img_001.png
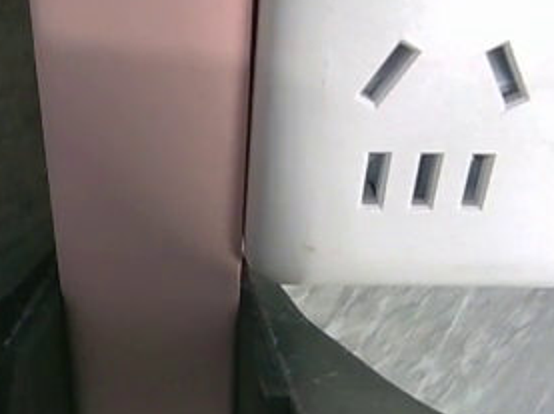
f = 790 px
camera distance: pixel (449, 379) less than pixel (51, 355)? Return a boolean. False
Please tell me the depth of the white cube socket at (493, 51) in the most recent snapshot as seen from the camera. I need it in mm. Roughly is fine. 91 millimeters
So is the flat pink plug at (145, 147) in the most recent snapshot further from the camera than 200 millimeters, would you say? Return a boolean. False
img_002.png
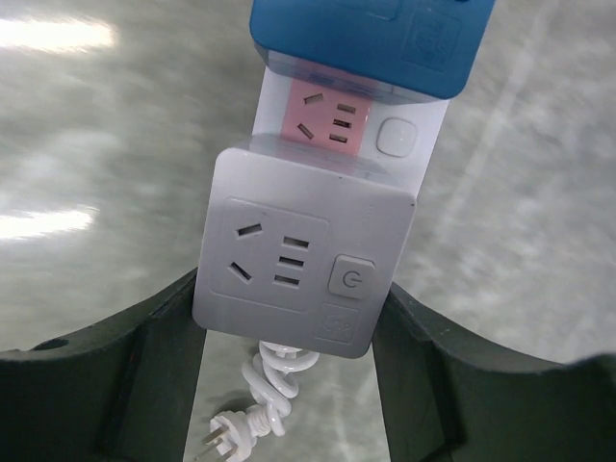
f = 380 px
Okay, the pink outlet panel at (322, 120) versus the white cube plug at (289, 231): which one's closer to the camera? The white cube plug
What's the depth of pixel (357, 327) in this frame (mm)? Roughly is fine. 120 millimeters
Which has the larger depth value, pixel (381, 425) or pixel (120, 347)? Pixel (381, 425)
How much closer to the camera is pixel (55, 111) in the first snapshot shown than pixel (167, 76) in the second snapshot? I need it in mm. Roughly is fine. 70 millimeters
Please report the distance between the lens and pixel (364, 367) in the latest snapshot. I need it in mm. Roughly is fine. 275 millimeters
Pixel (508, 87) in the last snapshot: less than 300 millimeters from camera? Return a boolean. True
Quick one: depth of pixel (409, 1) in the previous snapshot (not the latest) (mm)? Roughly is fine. 86 millimeters
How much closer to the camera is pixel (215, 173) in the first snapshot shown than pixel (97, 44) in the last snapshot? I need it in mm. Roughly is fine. 52 millimeters
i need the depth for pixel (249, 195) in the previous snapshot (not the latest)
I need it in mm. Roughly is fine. 104 millimeters
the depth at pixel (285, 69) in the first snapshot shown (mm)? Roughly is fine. 90 millimeters
